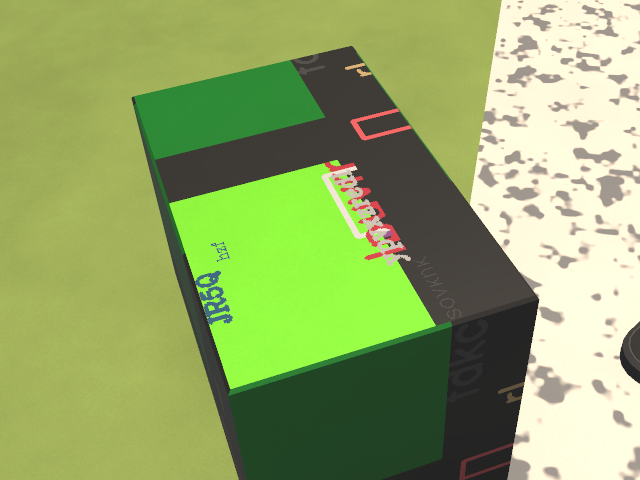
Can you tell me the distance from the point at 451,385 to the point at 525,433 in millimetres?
65

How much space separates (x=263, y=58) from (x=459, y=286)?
248mm

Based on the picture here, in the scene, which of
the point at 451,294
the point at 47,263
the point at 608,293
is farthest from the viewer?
the point at 47,263

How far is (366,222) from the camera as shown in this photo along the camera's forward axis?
205mm

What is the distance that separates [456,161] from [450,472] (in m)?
0.153

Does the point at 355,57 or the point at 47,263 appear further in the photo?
the point at 47,263

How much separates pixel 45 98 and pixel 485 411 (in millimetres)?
272

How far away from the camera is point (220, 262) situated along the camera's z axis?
0.197 metres

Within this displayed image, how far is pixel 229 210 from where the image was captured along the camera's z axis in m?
0.211

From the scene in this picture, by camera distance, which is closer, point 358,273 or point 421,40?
point 358,273

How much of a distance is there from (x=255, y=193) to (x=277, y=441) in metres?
0.063

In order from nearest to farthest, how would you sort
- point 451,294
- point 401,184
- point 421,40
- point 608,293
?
point 451,294 < point 401,184 < point 608,293 < point 421,40

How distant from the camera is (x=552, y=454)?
0.242 m

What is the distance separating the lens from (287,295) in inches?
7.42

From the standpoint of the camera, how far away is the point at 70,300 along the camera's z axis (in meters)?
0.298

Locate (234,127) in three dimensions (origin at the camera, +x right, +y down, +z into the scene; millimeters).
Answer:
(-24, -31, 236)

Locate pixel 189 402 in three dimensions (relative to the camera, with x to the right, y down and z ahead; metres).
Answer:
(-0.041, 0.051, 0.263)

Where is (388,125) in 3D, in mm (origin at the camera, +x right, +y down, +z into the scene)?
(19, -31, 233)

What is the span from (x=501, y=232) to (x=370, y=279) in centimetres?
13.2

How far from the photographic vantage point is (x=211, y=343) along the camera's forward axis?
18.1cm

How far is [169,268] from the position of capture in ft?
1.006

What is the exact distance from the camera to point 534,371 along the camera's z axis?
0.865 feet

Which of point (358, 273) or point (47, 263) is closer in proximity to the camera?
point (358, 273)
